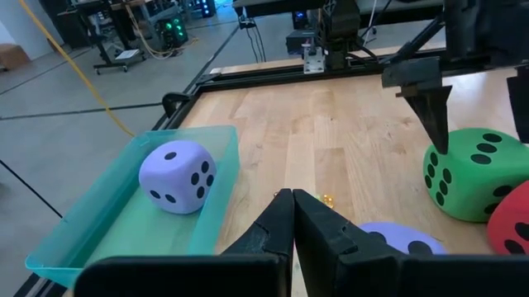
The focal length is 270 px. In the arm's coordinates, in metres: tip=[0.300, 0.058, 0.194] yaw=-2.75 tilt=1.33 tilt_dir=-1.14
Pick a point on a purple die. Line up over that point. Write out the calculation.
Purple die: at (178, 168)
Going straight down, the gripper lands: below the picture
Error right in the picture ≈ -0.143 m
Error up in the picture ≈ 0.189 m
Picture right, in the arm's axes = (cos(yaw), sin(yaw)) = (cos(-2.75), sin(-2.75)) = (-0.924, -0.382)
Picture up, in the arm's axes = (-sin(yaw), cos(yaw)) = (0.382, -0.924)
Move = error right * picture right + error up * picture up = -0.143 * (-0.924, -0.382) + 0.189 * (0.382, -0.924) = (0.204, -0.120) m
Goal = tip + move = (0.300, 0.058) + (0.204, -0.120) = (0.504, -0.062) m
Distance to move = sqrt(0.204^2 + (-0.120)^2) = 0.237 m
Already lined up (within 0.02 m)? 0.237 >= 0.02, so no
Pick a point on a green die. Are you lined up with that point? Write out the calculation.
Green die: at (473, 176)
Going straight down, the gripper lands: below the picture
Error right in the picture ≈ 0.177 m
Error up in the picture ≈ 0.126 m
Picture right, in the arm's axes = (cos(yaw), sin(yaw)) = (cos(-2.75), sin(-2.75)) = (-0.924, -0.382)
Picture up, in the arm's axes = (-sin(yaw), cos(yaw)) = (0.382, -0.924)
Move = error right * picture right + error up * picture up = 0.177 * (-0.924, -0.382) + 0.126 * (0.382, -0.924) = (-0.115, -0.184) m
Goal = tip + move = (0.300, 0.058) + (-0.115, -0.184) = (0.185, -0.126) m
Distance to move = sqrt((-0.115)^2 + (-0.184)^2) = 0.217 m
Lined up (within 0.02 m)? 0.217 >= 0.02, so no
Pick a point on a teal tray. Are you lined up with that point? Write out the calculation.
Teal tray: at (114, 225)
Going straight down, the gripper lands: below the picture
Error right in the picture ≈ -0.268 m
Error up in the picture ≈ 0.179 m
Picture right, in the arm's axes = (cos(yaw), sin(yaw)) = (cos(-2.75), sin(-2.75)) = (-0.924, -0.382)
Picture up, in the arm's axes = (-sin(yaw), cos(yaw)) = (0.382, -0.924)
Move = error right * picture right + error up * picture up = -0.268 * (-0.924, -0.382) + 0.179 * (0.382, -0.924) = (0.316, -0.063) m
Goal = tip + move = (0.300, 0.058) + (0.316, -0.063) = (0.616, -0.005) m
Distance to move = sqrt(0.316^2 + (-0.063)^2) = 0.322 m
Lined up (within 0.02 m)? 0.322 >= 0.02, so no
